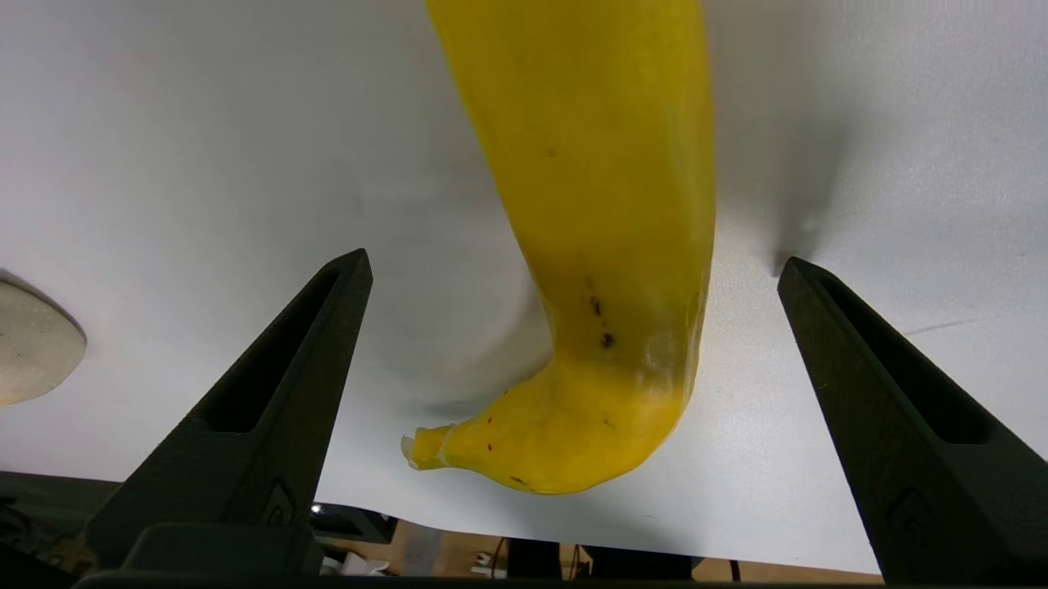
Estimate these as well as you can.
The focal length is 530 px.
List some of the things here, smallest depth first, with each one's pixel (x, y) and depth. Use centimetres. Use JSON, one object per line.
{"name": "yellow banana", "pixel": [592, 119], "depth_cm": 7.4}
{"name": "beige stone", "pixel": [40, 347], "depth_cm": 18.9}

